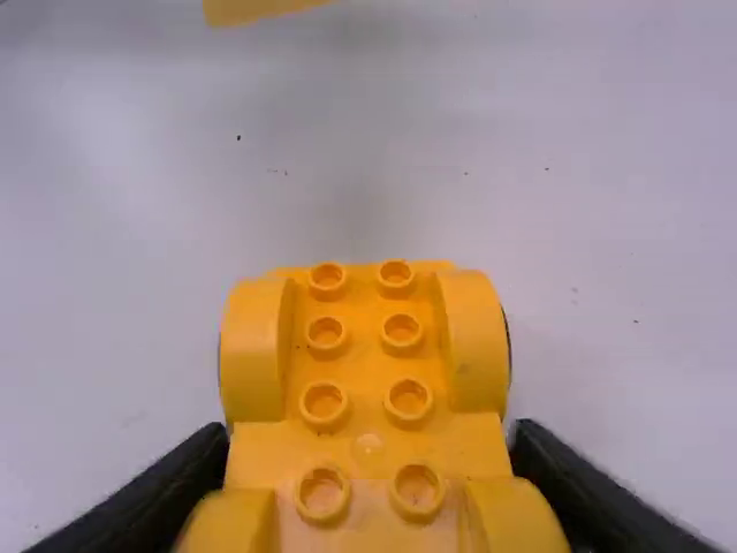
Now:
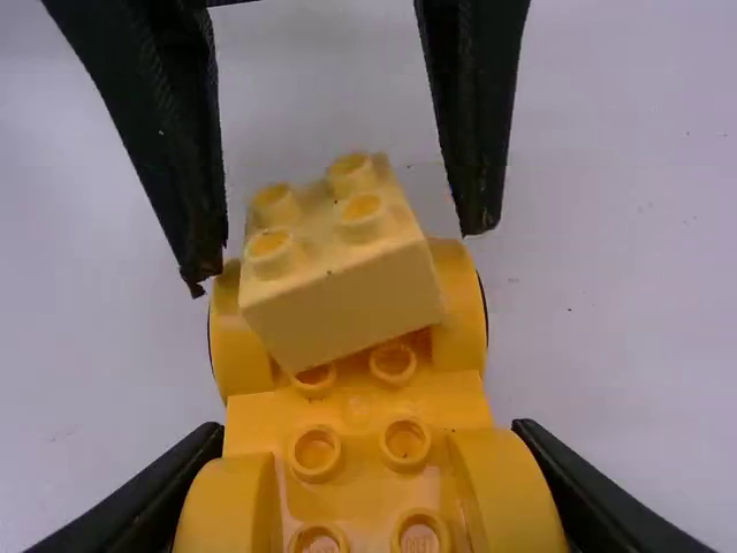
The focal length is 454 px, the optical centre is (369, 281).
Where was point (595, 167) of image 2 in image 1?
[652, 187]
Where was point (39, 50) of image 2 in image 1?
[104, 51]
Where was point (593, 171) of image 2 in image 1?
[650, 191]
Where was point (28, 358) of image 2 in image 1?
[99, 342]
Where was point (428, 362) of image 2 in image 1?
moved
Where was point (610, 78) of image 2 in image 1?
[664, 102]
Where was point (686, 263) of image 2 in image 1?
out of view
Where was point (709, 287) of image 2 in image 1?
out of view
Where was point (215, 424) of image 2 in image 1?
on the gripper
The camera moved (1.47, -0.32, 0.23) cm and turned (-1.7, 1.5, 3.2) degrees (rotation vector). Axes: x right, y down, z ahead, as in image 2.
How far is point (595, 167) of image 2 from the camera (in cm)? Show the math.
Match in image 1: (652, 187)
Lens distortion: small
With the camera's turn undone = (652, 187) rotated by (1.7, -1.5, -3.2) degrees = (632, 159)
Parallax in x = 632 - 595 = 37 px
Pixels from centre = 632 - 369 = 263 px
Depth = (focal length · move right - pixels from centre · move ahead) / parallax = (454 · 1.47 - 263 · 0.23) / 37 = (667.38 - 60.49) / 37 = 606.89 / 37 = 16.4 cm
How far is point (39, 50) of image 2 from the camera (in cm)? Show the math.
Match in image 1: (104, 51)
Lens distortion: small
With the camera's turn undone = (104, 51) rotated by (1.7, -1.5, -3.2) degrees = (70, 46)
Parallax in x = 70 - 39 = 31 px
Pixels from centre = 70 - 369 = -299 px
Depth = (focal length · move right - pixels from centre · move ahead) / parallax = (454 · 1.47 - (-299) · 0.23) / 31 = (667.38 - (-68.77)) / 31 = 736.15 / 31 = 23.7 cm
